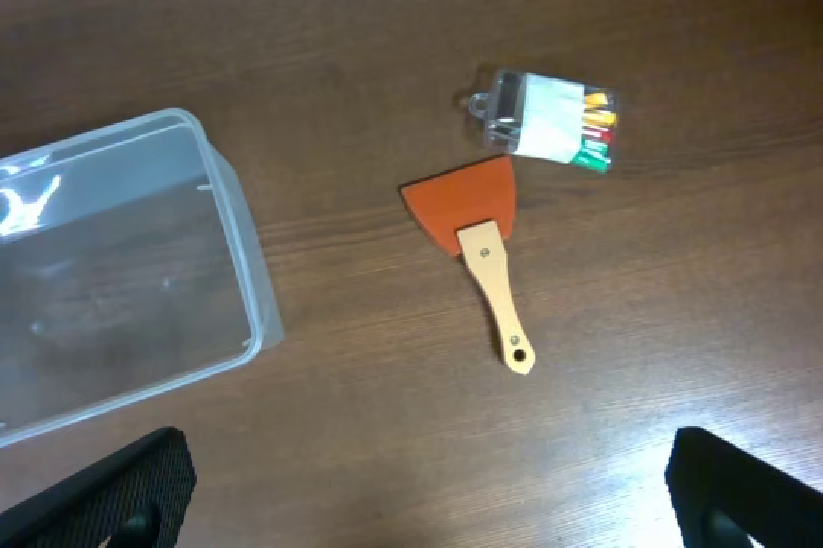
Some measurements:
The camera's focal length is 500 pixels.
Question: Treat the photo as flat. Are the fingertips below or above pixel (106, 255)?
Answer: Below.

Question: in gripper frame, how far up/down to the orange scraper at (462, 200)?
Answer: Down 50 mm.

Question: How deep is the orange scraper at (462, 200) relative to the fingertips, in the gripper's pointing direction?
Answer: 343 mm.

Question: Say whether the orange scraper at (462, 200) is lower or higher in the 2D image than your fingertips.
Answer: Higher.

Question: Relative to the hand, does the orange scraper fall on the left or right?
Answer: Right.

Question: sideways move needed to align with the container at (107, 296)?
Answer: Left 276 mm.

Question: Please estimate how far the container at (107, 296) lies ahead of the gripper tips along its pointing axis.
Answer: 307 mm.

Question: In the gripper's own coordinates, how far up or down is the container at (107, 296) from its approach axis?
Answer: Down 125 mm.

